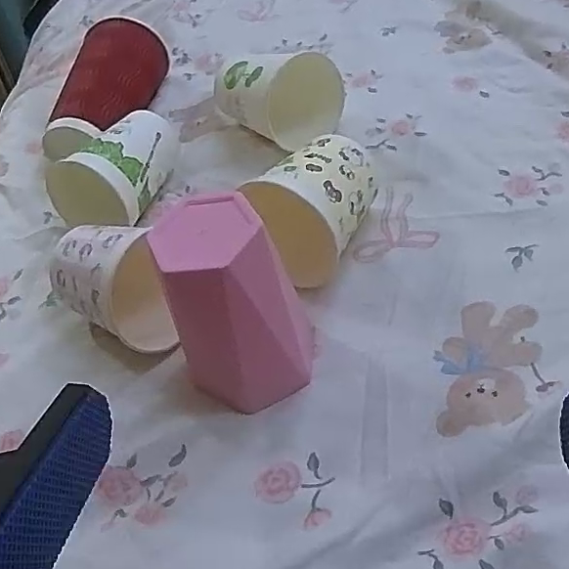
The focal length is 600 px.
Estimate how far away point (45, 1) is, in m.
0.684
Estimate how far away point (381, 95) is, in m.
0.461
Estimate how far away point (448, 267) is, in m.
0.329
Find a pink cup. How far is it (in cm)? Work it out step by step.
Location: (241, 322)
Edges: (174, 320), (290, 282)
Apparent size = √((290 - 174)² + (320 - 282)²) = 122 px
True size ≈ 5.4 cm
Depth = focal length × true size / apparent size = 600 × 5.4 / 122 = 26.6 cm
